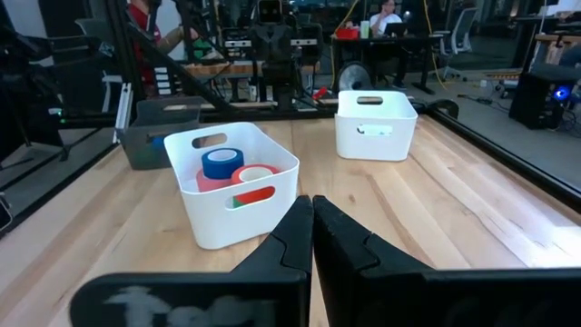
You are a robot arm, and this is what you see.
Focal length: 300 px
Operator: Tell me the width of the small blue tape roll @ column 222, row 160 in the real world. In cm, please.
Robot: around 5.7 centimeters
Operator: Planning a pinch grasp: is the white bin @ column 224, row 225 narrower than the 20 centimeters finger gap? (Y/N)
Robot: Y
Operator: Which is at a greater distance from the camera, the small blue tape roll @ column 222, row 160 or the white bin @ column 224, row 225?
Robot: the small blue tape roll
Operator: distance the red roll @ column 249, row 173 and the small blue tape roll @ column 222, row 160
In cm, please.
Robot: around 4.9 centimeters
